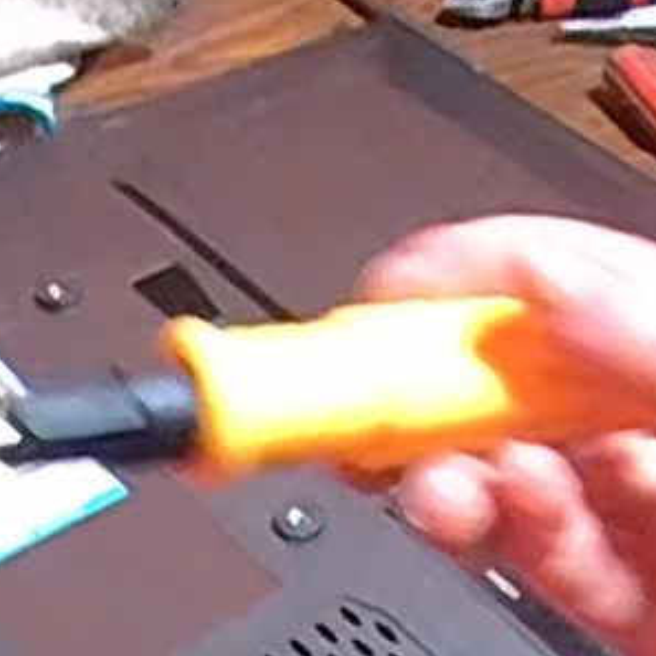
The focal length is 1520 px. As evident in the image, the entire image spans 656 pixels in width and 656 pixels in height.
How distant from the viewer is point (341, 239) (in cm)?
52.2

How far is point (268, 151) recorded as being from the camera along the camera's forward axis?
1.780ft

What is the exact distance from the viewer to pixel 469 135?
0.551 meters

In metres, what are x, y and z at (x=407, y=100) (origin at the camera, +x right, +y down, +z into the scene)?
(0.030, -0.084, 0.563)

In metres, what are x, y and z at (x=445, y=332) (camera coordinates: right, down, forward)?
(0.016, 0.001, 0.205)

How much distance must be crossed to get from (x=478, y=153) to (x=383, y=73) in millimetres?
56

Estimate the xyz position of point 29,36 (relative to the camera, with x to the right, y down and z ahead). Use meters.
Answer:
(-0.114, -0.112, 0.587)

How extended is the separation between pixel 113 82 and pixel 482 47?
16.4 centimetres

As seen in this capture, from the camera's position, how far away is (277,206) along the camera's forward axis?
531 mm

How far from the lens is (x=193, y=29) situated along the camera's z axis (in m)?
0.645

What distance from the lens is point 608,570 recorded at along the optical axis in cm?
21.5

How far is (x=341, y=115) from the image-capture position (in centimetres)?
55.0

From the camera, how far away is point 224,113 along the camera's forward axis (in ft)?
1.808

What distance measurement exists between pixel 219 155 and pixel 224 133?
0.011 meters

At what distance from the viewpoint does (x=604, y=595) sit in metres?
0.217
